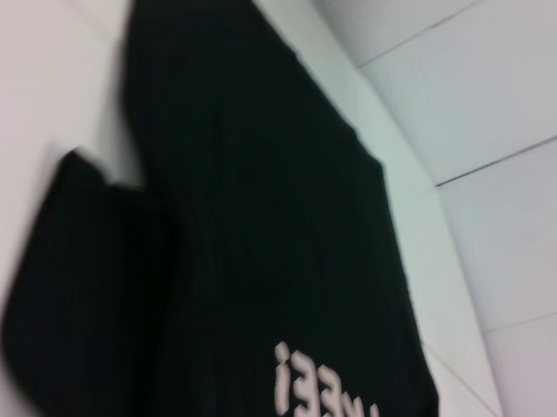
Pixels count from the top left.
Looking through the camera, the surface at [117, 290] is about 10.8 inches away.
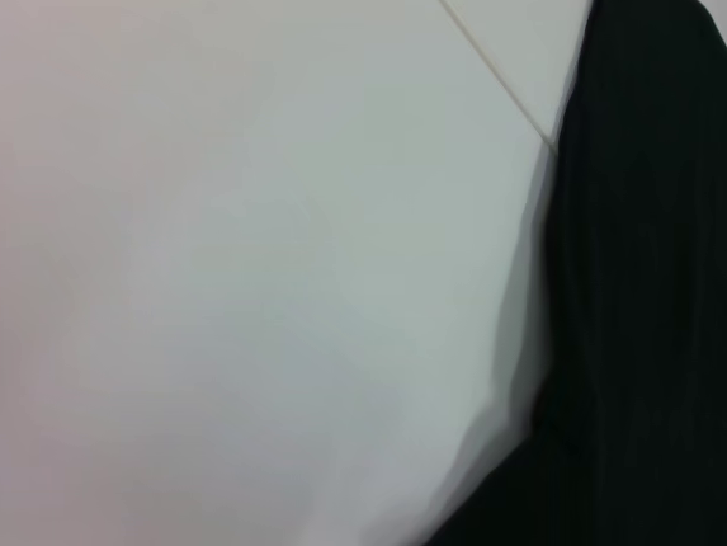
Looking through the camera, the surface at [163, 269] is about 7.0 inches away.
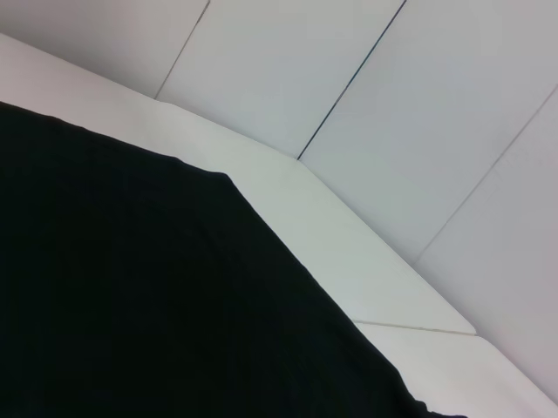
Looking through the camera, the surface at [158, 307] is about 16.5 inches away.
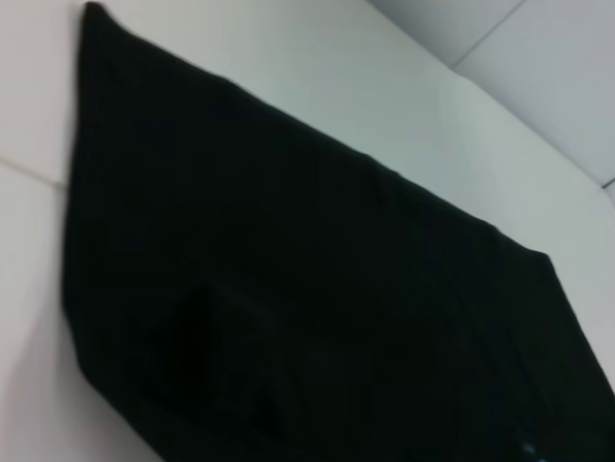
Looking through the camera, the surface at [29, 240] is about 10.4 inches away.
